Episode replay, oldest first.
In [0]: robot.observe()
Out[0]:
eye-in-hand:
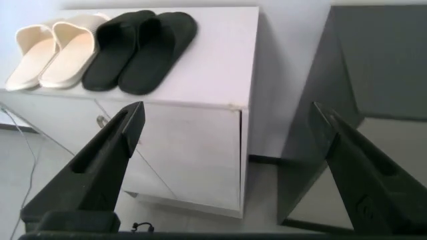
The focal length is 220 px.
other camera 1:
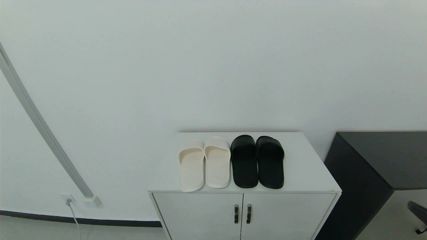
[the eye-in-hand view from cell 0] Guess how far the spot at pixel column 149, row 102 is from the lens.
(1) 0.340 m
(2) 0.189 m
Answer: 1
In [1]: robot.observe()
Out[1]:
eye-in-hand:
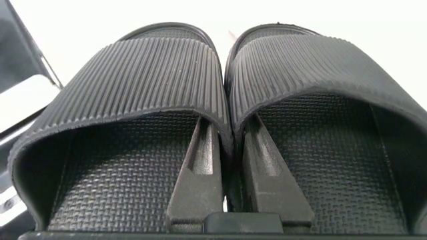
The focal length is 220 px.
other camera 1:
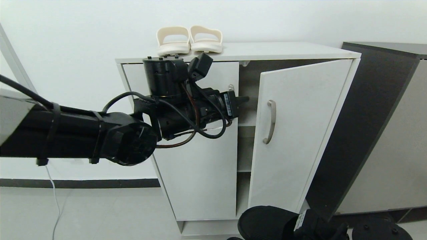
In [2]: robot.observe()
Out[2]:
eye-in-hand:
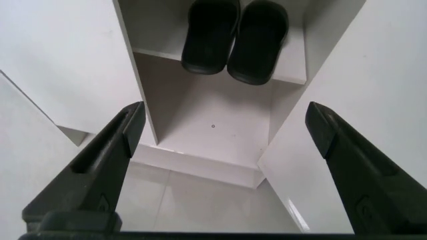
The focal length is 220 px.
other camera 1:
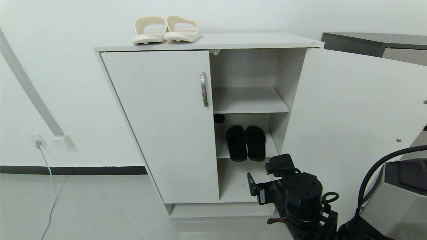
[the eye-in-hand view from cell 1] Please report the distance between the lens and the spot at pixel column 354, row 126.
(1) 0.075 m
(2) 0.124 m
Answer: 2
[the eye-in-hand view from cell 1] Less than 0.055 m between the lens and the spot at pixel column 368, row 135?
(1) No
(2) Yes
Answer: 1
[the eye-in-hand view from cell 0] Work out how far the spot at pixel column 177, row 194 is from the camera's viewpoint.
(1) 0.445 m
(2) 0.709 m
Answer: 2
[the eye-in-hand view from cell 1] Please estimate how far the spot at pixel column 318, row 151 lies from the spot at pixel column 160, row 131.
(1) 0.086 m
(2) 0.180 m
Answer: 1
